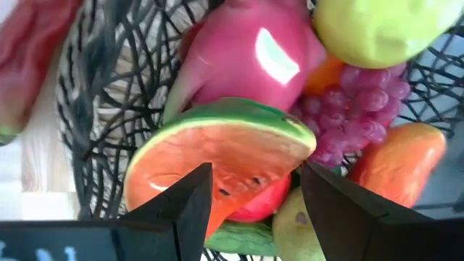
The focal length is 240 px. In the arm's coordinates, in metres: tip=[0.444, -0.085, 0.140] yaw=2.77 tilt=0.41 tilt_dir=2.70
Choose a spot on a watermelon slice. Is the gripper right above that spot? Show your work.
Watermelon slice: at (217, 156)
Where the gripper would land: (248, 163)
Gap right in the picture ≈ -0.014 m
Gap up in the picture ≈ 0.003 m
Picture right, in the arm's axes = (cos(yaw), sin(yaw)) = (cos(2.77), sin(2.77)) = (-0.932, 0.363)
Picture up, in the arm's axes = (-sin(yaw), cos(yaw)) = (-0.363, -0.932)
Move = gap right × picture right + gap up × picture up = -0.014 × (-0.932, 0.363) + 0.003 × (-0.363, -0.932) = (0.012, -0.008) m
Goal = tip + move = (0.444, -0.085) + (0.012, -0.008) = (0.456, -0.093) m
Length of the move = √(0.012² + (-0.008)²) = 0.014 m
Lined up (within 0.02 m)? 0.014 < 0.02, so yes
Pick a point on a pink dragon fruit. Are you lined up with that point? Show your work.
Pink dragon fruit: at (249, 54)
Where the gripper would land: (248, 163)
Gap right in the picture ≈ 0.016 m
Gap up in the picture ≈ 0.049 m
Picture right, in the arm's axes = (cos(yaw), sin(yaw)) = (cos(2.77), sin(2.77)) = (-0.932, 0.363)
Picture up, in the arm's axes = (-sin(yaw), cos(yaw)) = (-0.363, -0.932)
Move = gap right × picture right + gap up × picture up = 0.016 × (-0.932, 0.363) + 0.049 × (-0.363, -0.932) = (-0.033, -0.040) m
Goal = tip + move = (0.444, -0.085) + (-0.033, -0.040) = (0.411, -0.125) m
Length of the move = √((-0.033)² + (-0.040)²) = 0.052 m
Lined up (within 0.02 m)? 0.052 ≥ 0.02, so no
